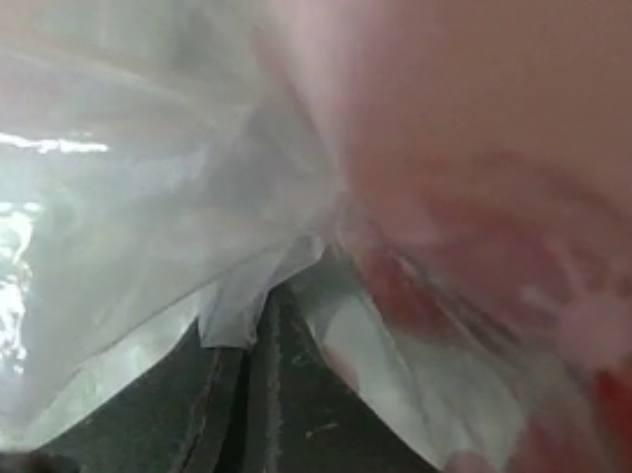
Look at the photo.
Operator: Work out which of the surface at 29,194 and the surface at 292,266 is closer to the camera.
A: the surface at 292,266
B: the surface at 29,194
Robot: A: the surface at 292,266
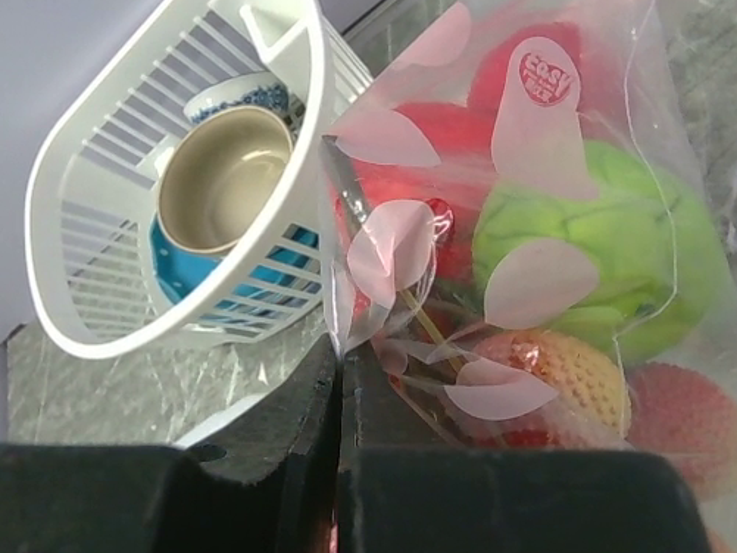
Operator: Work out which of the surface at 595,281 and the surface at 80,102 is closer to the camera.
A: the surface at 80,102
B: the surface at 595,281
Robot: B: the surface at 595,281
